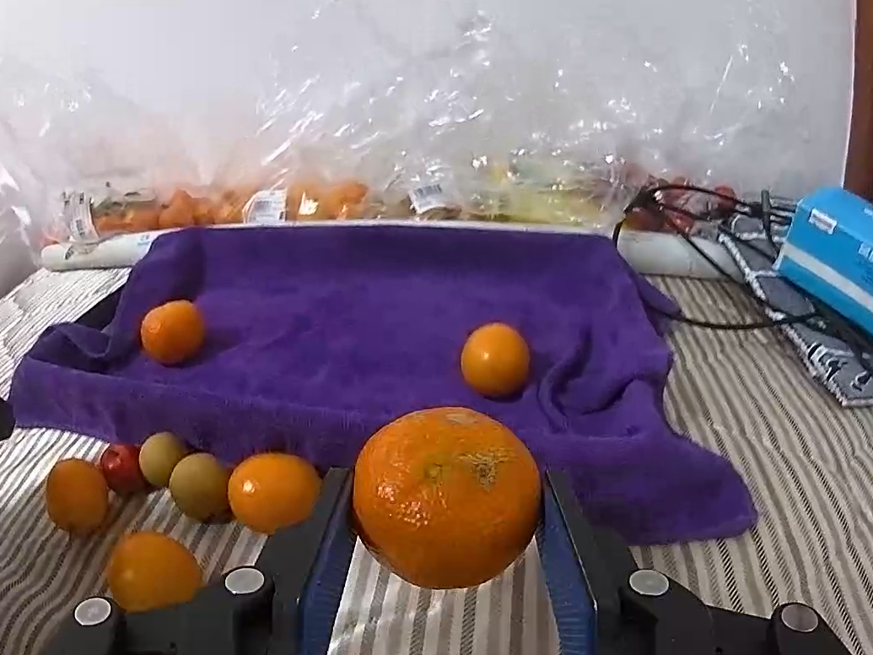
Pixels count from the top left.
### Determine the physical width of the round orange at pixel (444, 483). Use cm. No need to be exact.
About 4 cm

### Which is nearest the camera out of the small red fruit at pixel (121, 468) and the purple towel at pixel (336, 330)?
The small red fruit

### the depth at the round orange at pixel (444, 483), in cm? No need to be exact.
About 10 cm

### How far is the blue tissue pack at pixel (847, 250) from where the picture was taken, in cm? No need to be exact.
About 24 cm

